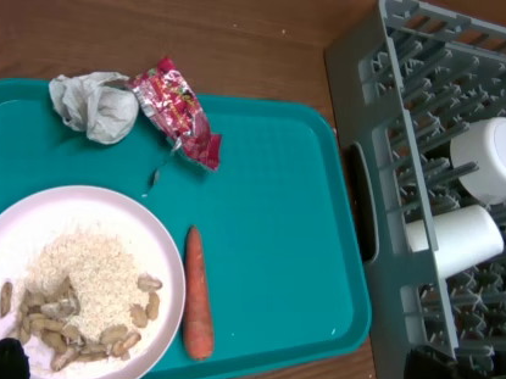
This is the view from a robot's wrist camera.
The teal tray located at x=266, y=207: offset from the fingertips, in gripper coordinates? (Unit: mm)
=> Using the gripper's own axes, the move from the fingertips to the teal tray located at x=266, y=207 is 57 mm right, 117 mm down and 350 mm forward.
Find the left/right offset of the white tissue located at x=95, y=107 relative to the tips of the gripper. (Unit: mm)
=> Something like 110 mm left.
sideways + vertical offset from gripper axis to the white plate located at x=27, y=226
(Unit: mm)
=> To center the white plate located at x=27, y=226 on the tool axis, the gripper moves 168 mm left and 86 mm down.
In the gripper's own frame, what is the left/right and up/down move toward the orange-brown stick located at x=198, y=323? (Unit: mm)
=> It's 18 mm left and 179 mm down in the gripper's frame.
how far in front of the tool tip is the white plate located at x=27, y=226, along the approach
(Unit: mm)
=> Around 241 mm to go.
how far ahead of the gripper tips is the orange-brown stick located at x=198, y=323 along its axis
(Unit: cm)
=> Still 22 cm.
